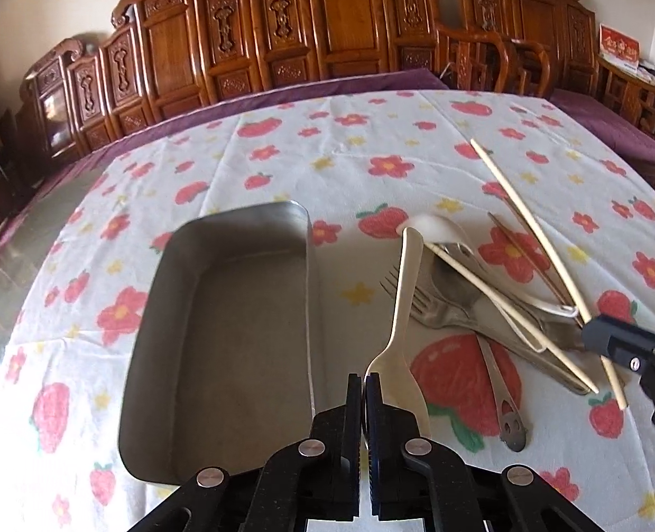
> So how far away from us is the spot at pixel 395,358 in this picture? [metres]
0.14 m.
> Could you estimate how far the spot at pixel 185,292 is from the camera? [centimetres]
The camera is 27 cm from the spot at pixel 185,292.
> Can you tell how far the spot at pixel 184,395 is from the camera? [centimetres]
Looks like 21 cm.
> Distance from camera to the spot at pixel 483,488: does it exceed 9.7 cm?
no
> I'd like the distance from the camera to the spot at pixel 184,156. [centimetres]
It's roughly 51 cm from the lens.
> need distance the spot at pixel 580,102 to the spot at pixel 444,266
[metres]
~1.22 m
